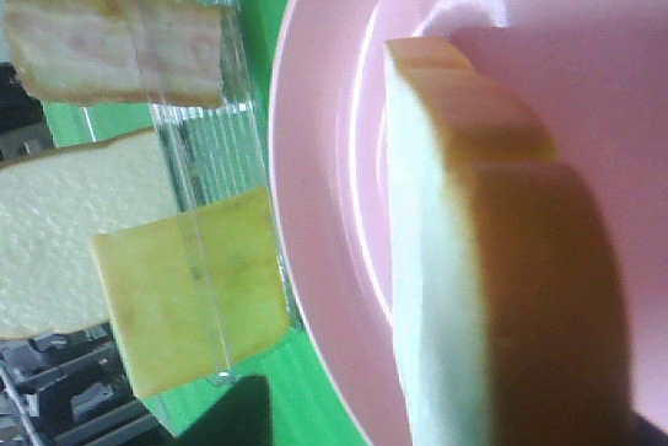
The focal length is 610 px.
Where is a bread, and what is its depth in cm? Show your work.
Position in the image: (100, 44)
Edges: (8, 44), (219, 48)
Size in pixels = √((219 − 8)² + (48 − 44)²) = 211 px
Actual size ≈ 8.0 cm
Distance = focal length × actual size / size in pixels = 610 × 8.0 / 211 = 23.1 cm
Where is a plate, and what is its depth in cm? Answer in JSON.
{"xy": [653, 79], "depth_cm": 13.5}
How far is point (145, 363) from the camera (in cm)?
26.3
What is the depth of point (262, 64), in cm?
26.6
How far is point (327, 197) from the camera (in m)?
0.223
